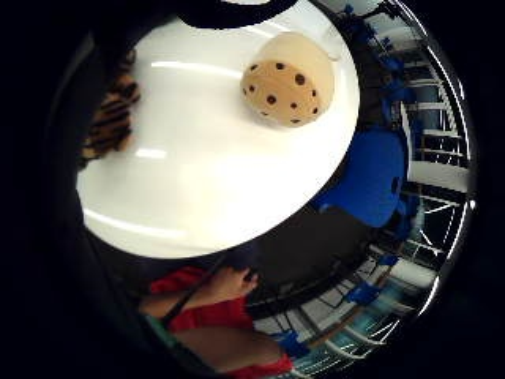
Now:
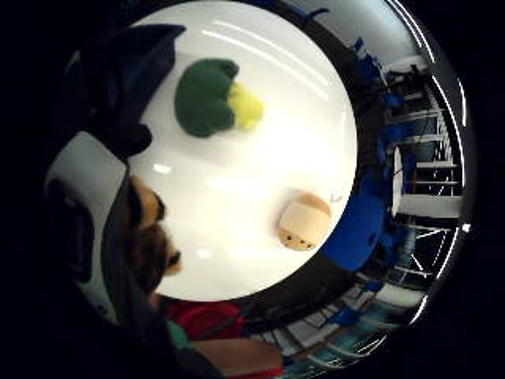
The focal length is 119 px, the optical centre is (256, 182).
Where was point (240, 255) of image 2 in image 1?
[183, 133]
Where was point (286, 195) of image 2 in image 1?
[259, 58]
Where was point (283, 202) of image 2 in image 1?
[255, 65]
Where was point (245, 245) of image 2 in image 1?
[191, 113]
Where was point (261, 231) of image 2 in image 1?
[219, 92]
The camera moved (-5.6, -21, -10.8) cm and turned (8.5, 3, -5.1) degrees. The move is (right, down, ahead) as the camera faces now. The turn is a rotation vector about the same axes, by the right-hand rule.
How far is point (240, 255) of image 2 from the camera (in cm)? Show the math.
Same point in image 1: (183, 133)
Lens distortion: too large to triangulate
Depth by eye ~ 23.7 cm
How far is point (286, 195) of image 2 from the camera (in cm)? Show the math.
Same point in image 1: (259, 58)
Lens distortion: too large to triangulate
Depth by eye ~ 27.2 cm
